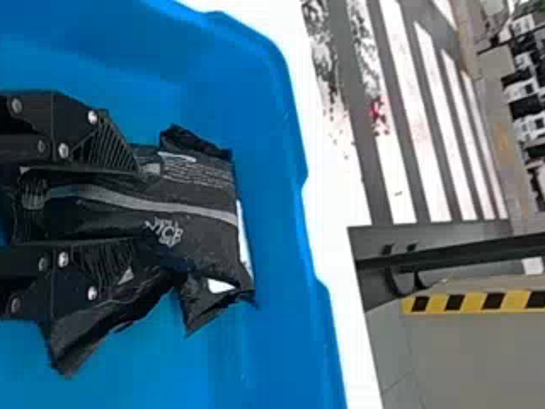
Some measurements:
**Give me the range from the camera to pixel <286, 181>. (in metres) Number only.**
0.291

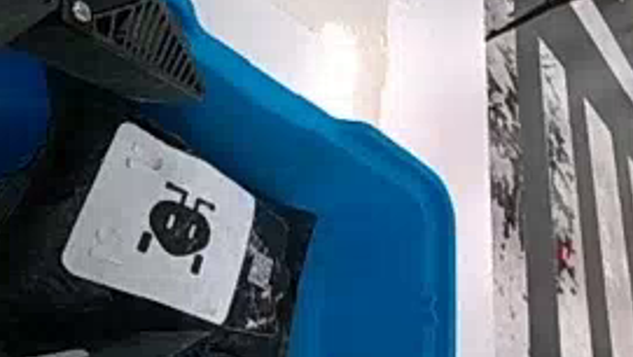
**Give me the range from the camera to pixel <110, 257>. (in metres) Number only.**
0.166

